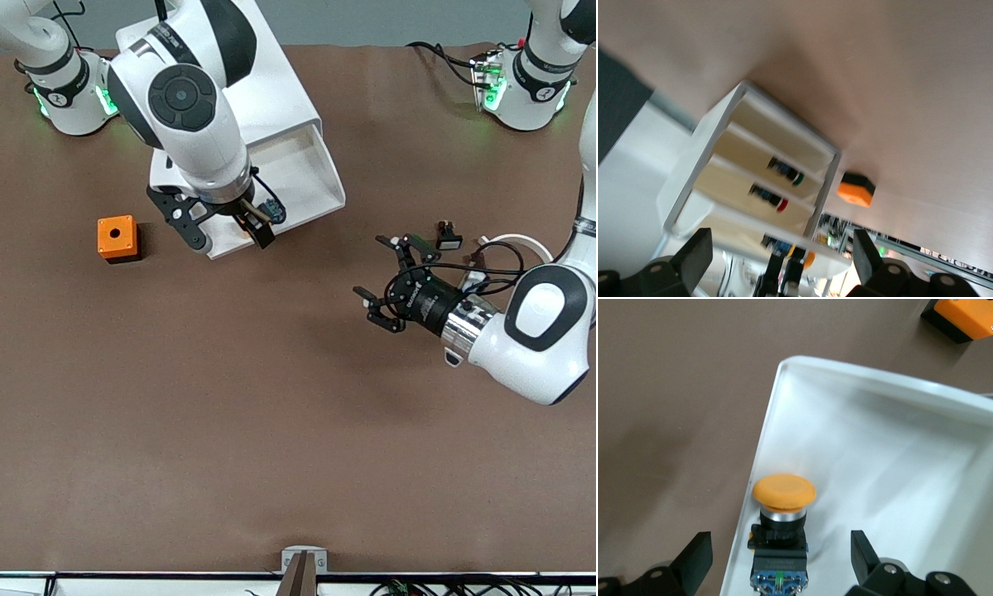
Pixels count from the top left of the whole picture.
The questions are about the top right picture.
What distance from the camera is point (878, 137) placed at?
1.443 feet

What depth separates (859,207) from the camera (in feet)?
3.376

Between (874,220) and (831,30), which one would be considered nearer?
(831,30)

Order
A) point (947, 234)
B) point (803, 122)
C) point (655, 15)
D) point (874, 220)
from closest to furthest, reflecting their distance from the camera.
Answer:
1. point (655, 15)
2. point (803, 122)
3. point (947, 234)
4. point (874, 220)

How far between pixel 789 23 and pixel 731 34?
0.364ft

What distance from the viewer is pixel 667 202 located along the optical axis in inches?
16.70

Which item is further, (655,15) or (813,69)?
(655,15)

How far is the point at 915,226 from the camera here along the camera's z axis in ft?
3.008

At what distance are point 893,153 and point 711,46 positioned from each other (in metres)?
0.387

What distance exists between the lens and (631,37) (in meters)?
0.499

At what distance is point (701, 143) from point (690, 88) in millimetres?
241

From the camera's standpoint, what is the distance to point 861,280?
123 millimetres

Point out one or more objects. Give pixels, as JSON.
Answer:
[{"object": "cabinet", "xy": [691, 160]}]

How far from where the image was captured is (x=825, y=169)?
22.36 inches

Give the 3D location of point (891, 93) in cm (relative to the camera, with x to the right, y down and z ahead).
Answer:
(12.7, -7.8, 32.1)

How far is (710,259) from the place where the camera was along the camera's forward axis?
14.8 cm

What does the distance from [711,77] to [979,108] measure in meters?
0.471

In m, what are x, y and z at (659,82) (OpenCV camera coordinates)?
(-0.388, -0.194, 0.668)
